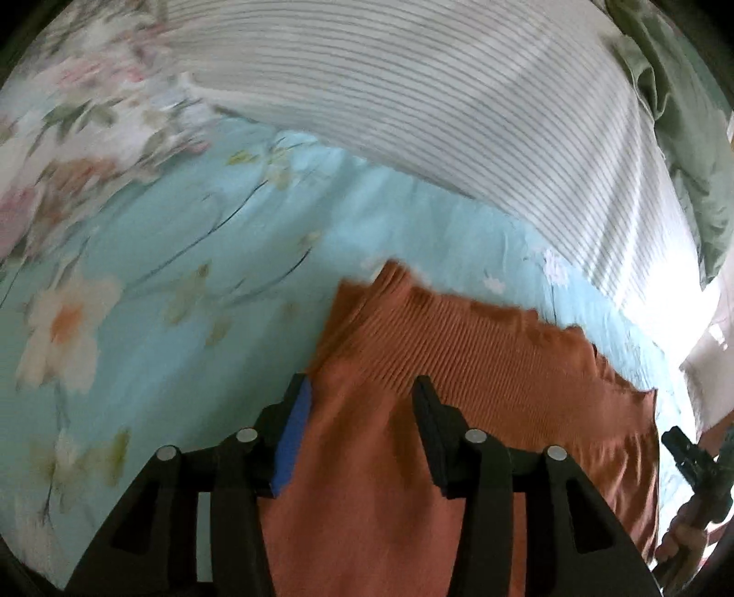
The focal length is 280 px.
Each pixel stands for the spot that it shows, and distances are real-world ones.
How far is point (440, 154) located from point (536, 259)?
0.521 feet

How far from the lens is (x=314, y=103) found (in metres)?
0.232

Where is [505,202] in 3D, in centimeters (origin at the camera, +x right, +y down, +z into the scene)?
(16.4, -12.4, 28.0)

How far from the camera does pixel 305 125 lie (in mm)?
252

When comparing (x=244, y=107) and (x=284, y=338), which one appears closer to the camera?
(x=284, y=338)

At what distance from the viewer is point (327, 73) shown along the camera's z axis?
206mm

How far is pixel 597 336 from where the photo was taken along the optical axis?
11.08 inches

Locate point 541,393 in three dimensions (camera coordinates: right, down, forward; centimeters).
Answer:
(12.9, 6.0, 17.0)

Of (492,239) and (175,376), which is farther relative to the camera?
(492,239)

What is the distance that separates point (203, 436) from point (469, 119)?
327 millimetres

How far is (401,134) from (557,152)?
6.82 inches

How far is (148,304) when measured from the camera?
13.4cm

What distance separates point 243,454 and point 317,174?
0.228 metres

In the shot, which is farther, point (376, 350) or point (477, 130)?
point (477, 130)

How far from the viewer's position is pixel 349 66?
0.198m

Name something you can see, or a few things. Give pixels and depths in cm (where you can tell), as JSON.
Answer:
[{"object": "orange knit sweater", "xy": [482, 358]}, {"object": "white striped quilt", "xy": [436, 115], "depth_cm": 22.5}, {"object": "light blue floral bedsheet", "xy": [183, 275], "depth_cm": 15.0}, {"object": "floral pillow", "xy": [69, 92]}]

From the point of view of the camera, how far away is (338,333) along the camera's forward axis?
0.502ft

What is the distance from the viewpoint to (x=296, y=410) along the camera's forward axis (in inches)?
3.68
